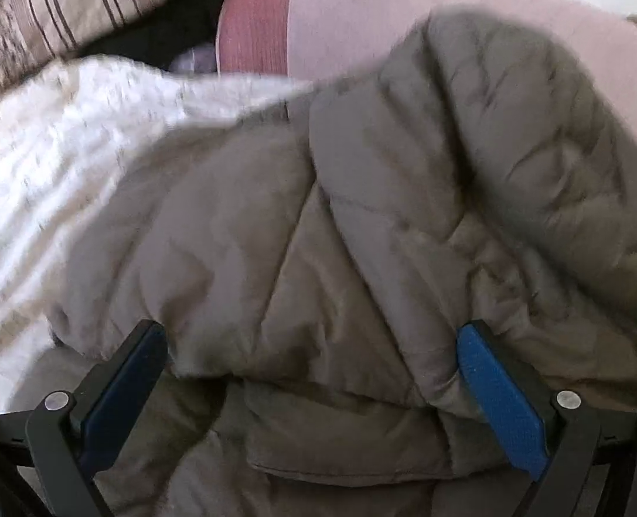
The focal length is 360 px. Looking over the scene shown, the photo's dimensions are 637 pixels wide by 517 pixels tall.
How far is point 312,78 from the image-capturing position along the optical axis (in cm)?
36.5

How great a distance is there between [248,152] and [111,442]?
0.517ft

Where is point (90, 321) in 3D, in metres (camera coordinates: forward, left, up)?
(0.132, 0.097, -0.030)

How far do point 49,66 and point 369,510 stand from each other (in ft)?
1.946

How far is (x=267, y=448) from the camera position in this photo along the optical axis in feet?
0.353

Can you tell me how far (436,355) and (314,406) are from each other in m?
0.042

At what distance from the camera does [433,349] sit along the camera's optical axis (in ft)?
0.354

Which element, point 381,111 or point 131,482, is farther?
point 381,111

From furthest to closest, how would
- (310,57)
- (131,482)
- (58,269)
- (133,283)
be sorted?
(310,57) > (58,269) > (133,283) > (131,482)

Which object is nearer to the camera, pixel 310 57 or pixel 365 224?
pixel 365 224

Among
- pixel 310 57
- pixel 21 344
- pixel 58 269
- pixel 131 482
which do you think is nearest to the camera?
pixel 131 482

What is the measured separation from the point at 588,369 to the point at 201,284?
0.468 ft

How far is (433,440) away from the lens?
109mm

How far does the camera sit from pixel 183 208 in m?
0.157

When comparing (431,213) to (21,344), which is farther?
(21,344)

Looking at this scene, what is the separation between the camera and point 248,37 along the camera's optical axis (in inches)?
14.44

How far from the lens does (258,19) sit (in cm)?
35.6

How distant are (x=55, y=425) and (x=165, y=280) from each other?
0.081m

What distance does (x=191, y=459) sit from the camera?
0.367 feet

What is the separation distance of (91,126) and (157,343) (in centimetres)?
35.2

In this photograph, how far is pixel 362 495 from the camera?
0.106 meters

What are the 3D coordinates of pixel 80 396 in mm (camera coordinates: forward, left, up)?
(69, 56, -35)

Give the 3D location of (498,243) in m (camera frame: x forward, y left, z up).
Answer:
(0.121, -0.066, 0.004)
